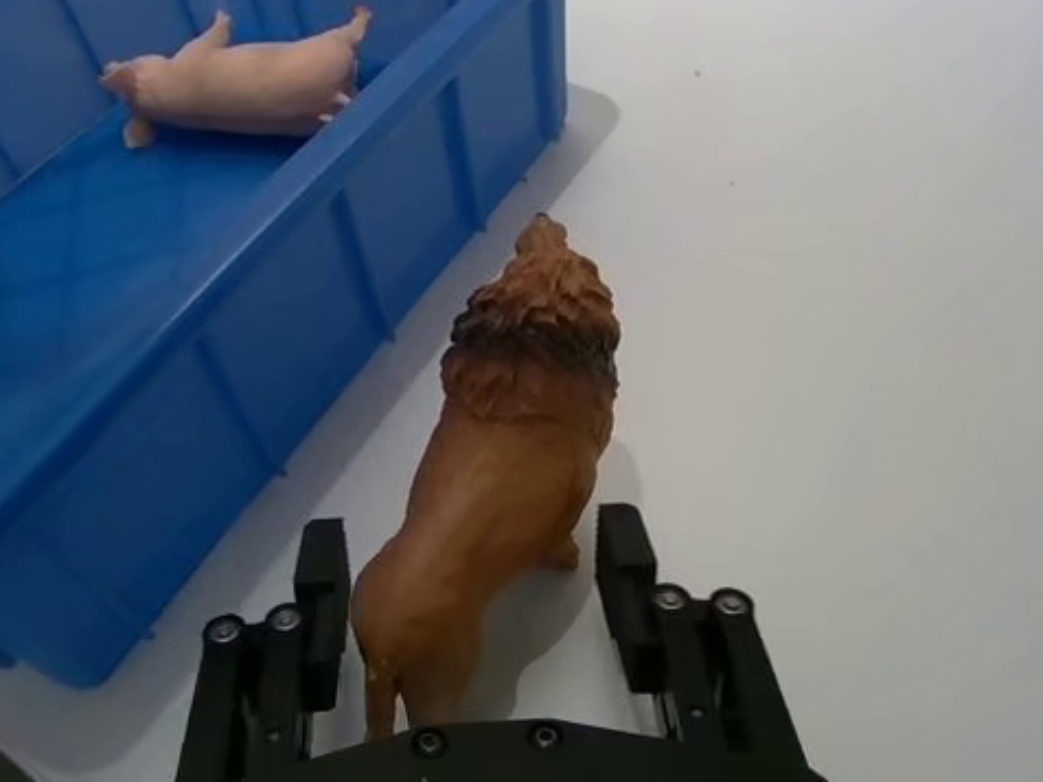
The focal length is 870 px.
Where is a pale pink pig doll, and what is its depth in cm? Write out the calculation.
Location: (268, 86)
Opposite edges: (106, 85), (355, 66)
Apparent span = √((355 - 106)² + (85 - 66)²) = 250 px
Physical span ≈ 8.7 cm
Distance = focal length · physical span / apparent span = 870 · 8.7 / 250 = 30.3 cm
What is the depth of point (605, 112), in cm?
29.2
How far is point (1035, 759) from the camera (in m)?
0.156
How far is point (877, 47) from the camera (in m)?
0.297
